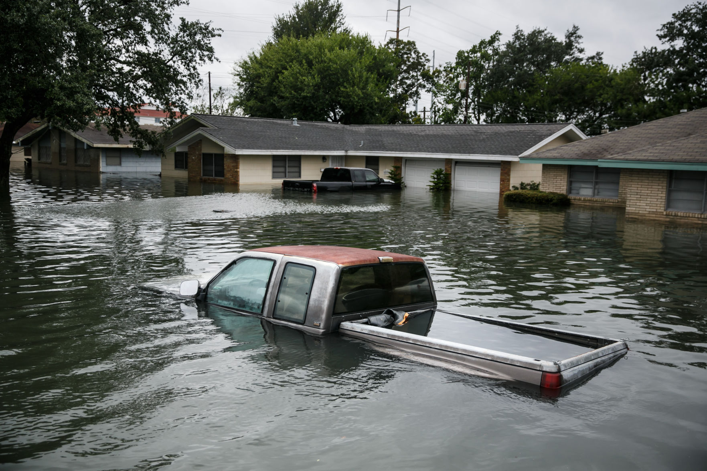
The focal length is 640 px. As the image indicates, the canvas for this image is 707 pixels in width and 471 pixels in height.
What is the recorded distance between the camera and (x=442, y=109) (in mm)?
70062

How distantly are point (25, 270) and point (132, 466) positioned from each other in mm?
9005

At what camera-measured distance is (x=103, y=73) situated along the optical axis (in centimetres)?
3069

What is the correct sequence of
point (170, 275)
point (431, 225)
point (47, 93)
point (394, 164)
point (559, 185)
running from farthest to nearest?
point (394, 164), point (559, 185), point (47, 93), point (431, 225), point (170, 275)

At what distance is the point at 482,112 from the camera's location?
69312mm

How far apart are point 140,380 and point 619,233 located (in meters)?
17.6

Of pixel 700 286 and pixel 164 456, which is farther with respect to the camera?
pixel 700 286

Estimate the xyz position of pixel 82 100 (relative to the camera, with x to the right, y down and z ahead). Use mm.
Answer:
(-11618, -5809, 27219)

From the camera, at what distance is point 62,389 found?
634 cm

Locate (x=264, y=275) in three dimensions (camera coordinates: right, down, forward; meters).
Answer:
(-1.10, 0.50, 7.88)

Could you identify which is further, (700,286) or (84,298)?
(700,286)

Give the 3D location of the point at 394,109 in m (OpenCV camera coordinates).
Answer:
(4.24, -13.19, 66.50)

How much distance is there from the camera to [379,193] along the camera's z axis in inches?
1405

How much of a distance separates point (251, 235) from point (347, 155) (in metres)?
28.2

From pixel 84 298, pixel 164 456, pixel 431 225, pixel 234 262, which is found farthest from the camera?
pixel 431 225

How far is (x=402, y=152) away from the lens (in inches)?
1636

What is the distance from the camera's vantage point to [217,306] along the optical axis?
336 inches

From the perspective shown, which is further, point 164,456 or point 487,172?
point 487,172

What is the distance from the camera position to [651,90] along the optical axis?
57875 mm

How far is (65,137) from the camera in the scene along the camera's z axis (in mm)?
54406

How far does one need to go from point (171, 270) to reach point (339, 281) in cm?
654

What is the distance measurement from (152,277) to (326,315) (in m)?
5.97

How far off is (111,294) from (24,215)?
512 inches
